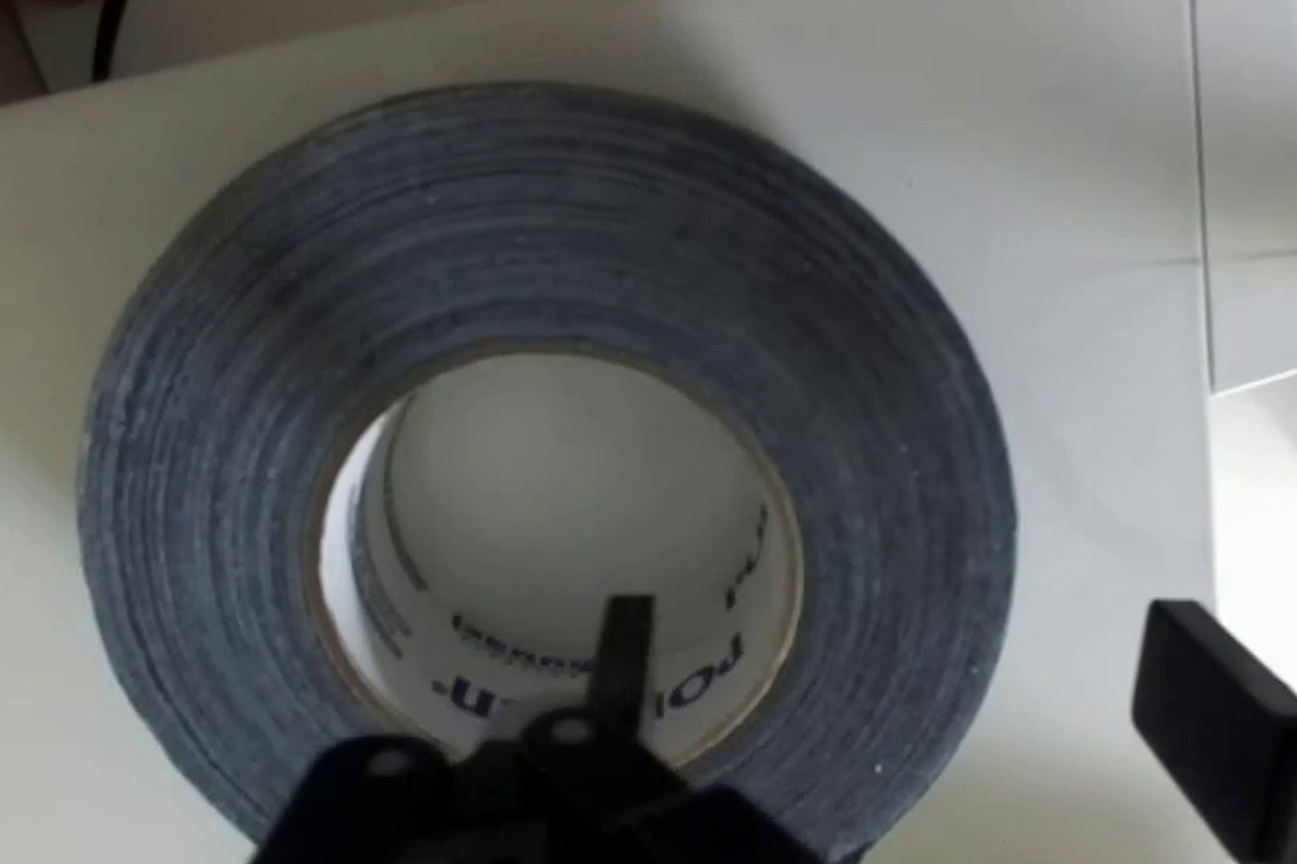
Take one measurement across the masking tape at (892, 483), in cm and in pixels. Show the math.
True span ≈ 15.5 cm
Edge pixels: (84, 444), (1012, 493)
Span in the image = √((1012 − 84)² + (493 − 444)²) = 929 px
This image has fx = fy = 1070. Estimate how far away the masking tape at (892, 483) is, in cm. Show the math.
Distance = focal length × true span ÷ span in the image = 1070 × 15.5 ÷ 929 = 17.9 cm
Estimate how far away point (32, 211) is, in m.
0.20
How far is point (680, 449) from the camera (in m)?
0.23
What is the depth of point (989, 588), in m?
0.19
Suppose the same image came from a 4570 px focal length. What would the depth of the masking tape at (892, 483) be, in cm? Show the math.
Distance = focal length × true span ÷ span in the image = 4570 × 15.5 ÷ 929 = 76.2 cm
